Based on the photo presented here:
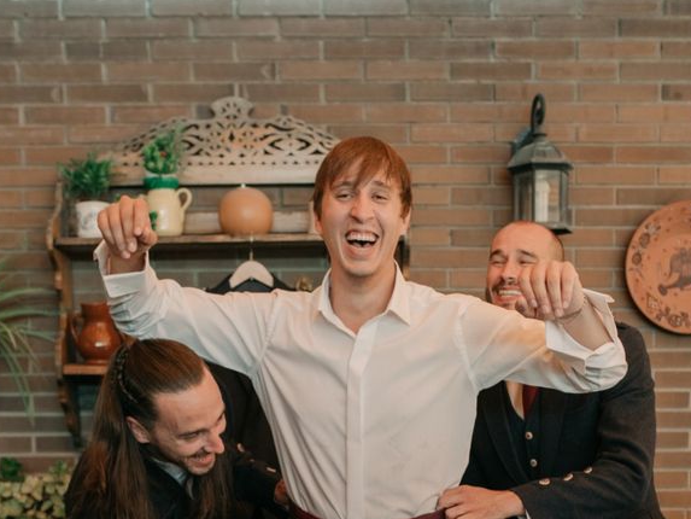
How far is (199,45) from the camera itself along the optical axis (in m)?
2.36

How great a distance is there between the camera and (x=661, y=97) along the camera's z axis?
2.43 m

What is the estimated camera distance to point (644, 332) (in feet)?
8.00

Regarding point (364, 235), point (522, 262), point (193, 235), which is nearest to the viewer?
point (364, 235)

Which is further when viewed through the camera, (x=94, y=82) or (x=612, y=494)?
(x=94, y=82)

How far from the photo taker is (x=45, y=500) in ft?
6.88

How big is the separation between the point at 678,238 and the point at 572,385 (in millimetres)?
1488

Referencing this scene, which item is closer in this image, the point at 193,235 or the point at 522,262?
the point at 522,262

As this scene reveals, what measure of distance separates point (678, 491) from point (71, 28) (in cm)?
273

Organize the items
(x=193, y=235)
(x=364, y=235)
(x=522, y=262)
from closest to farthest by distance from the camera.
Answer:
(x=364, y=235) < (x=522, y=262) < (x=193, y=235)

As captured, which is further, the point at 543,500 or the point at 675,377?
the point at 675,377

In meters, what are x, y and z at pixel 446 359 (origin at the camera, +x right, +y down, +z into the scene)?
(0.19, 0.19, 1.28)

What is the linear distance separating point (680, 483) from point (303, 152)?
1.80m

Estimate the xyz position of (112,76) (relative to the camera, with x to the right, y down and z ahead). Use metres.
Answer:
(-0.82, -0.65, 2.36)

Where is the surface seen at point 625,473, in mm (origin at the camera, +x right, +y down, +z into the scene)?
(548, 419, 1340)

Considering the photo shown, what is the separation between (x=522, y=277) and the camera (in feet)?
3.40

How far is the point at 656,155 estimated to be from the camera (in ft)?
7.98

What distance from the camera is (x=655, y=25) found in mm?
2412

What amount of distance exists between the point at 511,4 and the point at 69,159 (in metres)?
1.66

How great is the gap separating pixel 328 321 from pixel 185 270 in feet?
3.91

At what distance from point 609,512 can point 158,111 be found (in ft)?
6.12

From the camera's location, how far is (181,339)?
4.32ft

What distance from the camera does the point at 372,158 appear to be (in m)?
1.28
